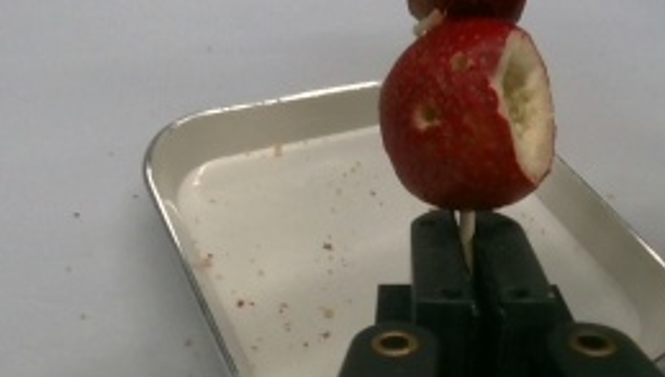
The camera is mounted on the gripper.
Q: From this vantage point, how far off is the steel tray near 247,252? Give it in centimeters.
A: 18.5
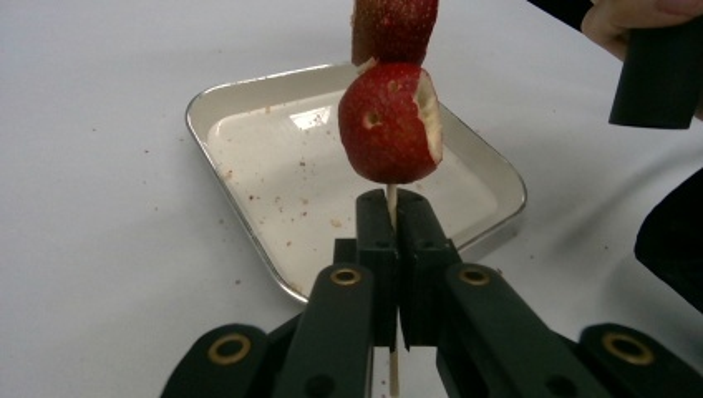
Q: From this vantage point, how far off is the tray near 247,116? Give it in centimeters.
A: 21.7
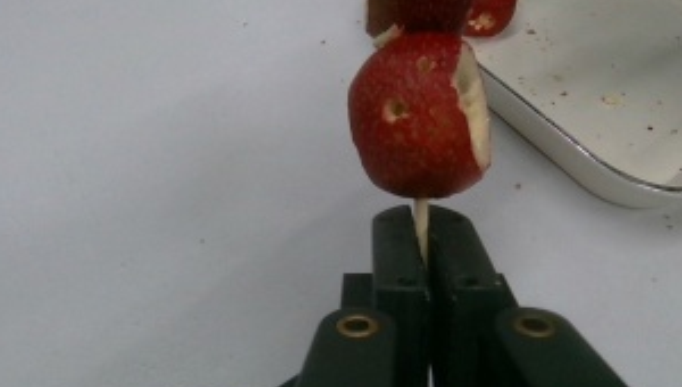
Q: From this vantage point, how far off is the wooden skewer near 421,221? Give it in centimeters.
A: 8.6
